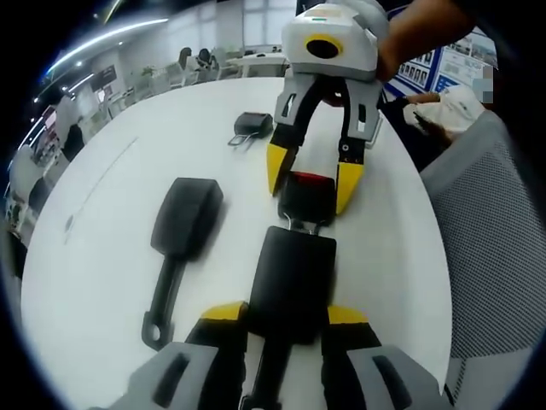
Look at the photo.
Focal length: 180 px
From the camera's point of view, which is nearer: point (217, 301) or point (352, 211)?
Point (217, 301) is closest.

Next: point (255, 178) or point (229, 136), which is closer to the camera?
That would be point (255, 178).

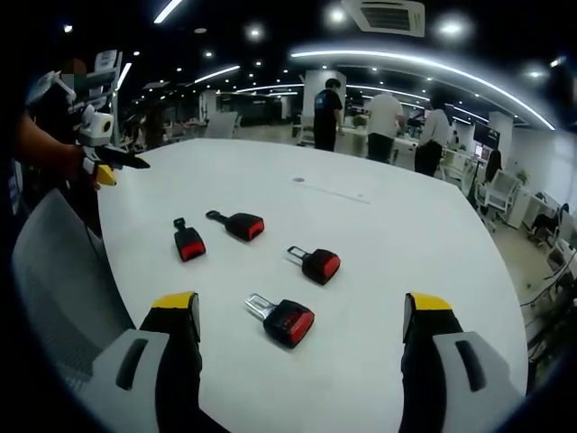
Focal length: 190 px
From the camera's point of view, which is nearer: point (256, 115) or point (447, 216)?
Point (447, 216) is closest.

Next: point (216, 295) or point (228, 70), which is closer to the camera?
That would be point (216, 295).

